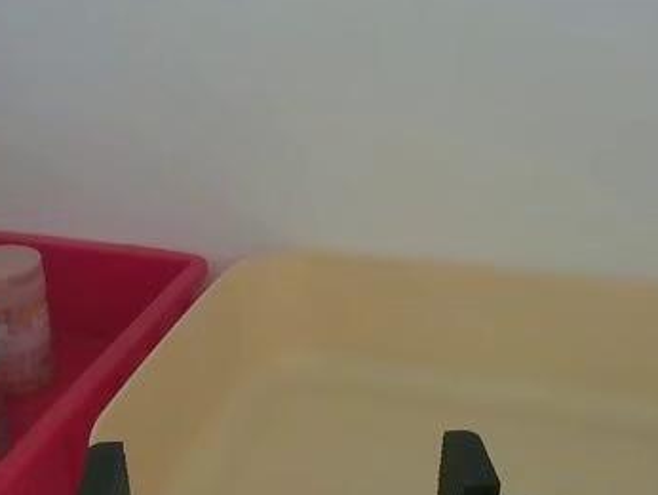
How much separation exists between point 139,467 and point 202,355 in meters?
0.08

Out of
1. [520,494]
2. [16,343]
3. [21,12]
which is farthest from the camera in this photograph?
[21,12]

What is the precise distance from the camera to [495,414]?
0.43 m

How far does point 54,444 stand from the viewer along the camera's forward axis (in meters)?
0.29

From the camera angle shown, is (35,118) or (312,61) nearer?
(312,61)

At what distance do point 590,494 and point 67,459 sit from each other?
25.5cm

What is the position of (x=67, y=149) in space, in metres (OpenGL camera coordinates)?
(-0.167, 0.063, -0.469)

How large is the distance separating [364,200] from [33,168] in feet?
0.71

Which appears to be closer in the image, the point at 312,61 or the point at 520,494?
the point at 520,494

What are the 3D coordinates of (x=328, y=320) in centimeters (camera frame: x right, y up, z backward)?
(-0.1, -4.6, -46.5)

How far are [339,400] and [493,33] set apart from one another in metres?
0.22

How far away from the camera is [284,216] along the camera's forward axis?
1.510 feet

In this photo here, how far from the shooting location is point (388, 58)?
41.7 cm

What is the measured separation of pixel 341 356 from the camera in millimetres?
468

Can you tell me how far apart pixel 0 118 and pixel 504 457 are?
369 millimetres

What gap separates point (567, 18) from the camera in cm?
39.5

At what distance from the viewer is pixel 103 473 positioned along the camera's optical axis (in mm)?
156

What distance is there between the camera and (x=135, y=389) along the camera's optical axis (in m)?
0.31

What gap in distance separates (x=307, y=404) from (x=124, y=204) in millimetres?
174

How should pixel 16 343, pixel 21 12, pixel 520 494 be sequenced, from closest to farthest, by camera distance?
pixel 520 494, pixel 16 343, pixel 21 12

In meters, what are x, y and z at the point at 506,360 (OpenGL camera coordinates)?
(0.104, -0.068, -0.451)

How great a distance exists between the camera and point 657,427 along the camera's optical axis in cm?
42.9

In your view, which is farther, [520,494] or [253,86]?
[253,86]
